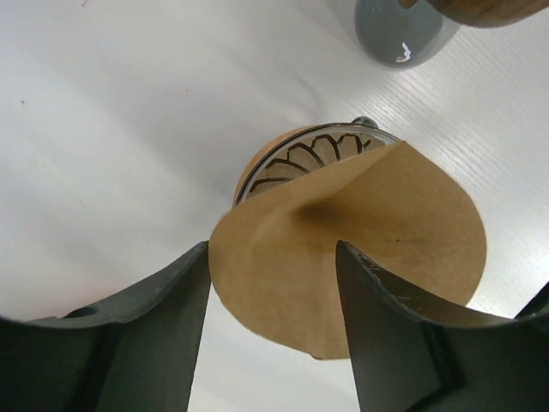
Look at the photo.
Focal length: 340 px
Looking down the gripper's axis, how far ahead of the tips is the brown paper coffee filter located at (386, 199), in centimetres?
Ignoring sideways offset, the brown paper coffee filter located at (386, 199) is ahead of the fingertips along the gripper's pointing direction by 2.2 cm.
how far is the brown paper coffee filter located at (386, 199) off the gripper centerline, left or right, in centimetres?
With respect to the gripper tips, the lateral displacement of the brown paper coffee filter located at (386, 199) is 5.3 cm to the right.
